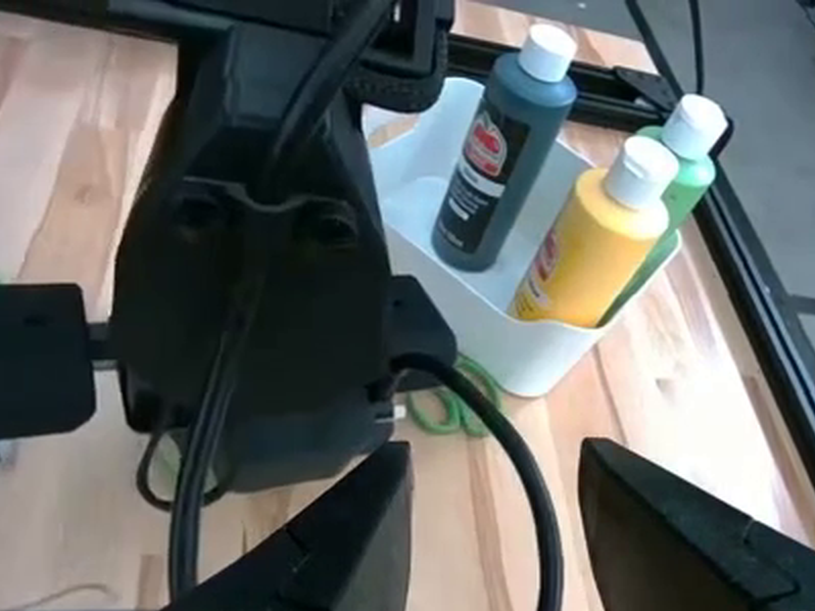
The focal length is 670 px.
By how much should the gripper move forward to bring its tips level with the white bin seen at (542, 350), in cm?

Around 25.9 centimetres forward.

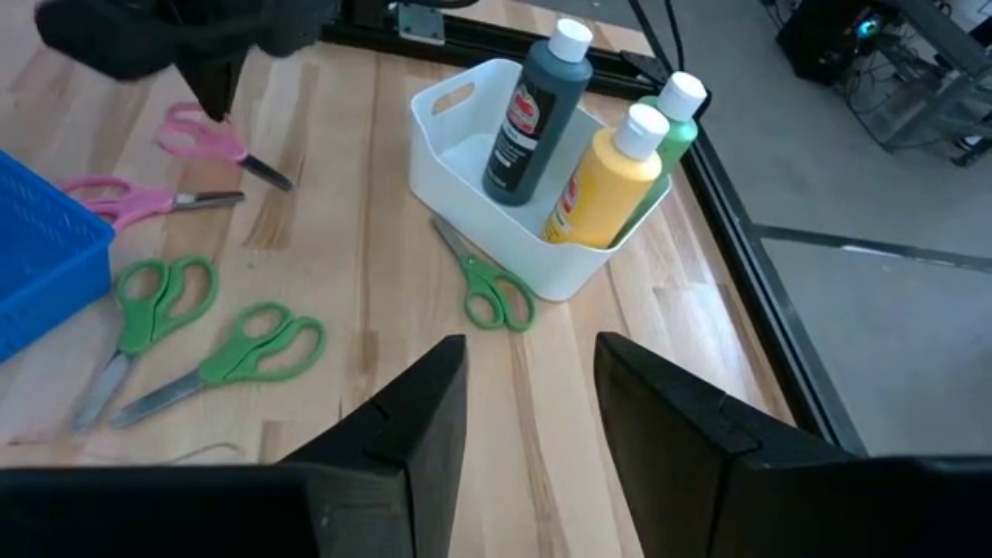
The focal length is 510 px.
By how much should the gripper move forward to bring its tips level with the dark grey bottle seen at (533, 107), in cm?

Around 30.3 centimetres forward.

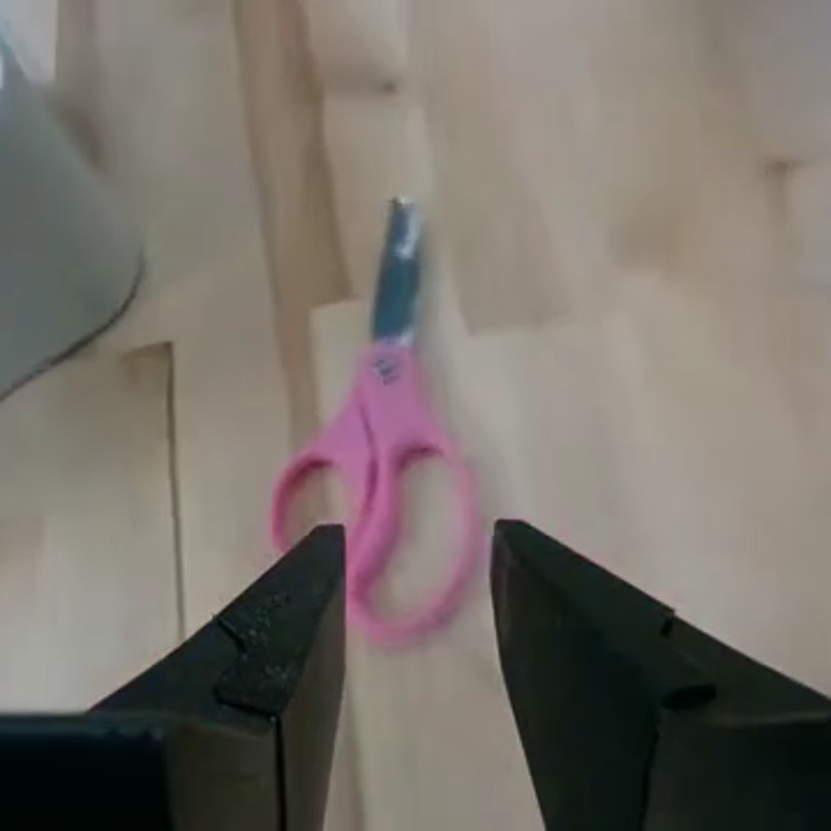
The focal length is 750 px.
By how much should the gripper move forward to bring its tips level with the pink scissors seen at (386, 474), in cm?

Around 8.6 centimetres forward.

